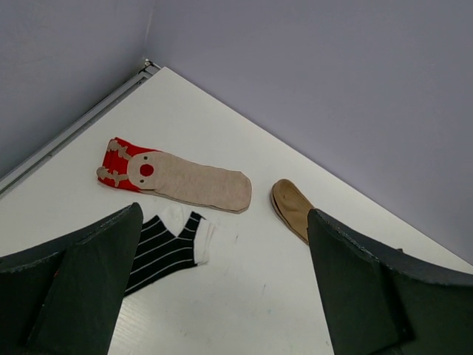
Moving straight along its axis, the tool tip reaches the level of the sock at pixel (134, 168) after 21.4 cm.
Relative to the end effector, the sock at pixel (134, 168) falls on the left.
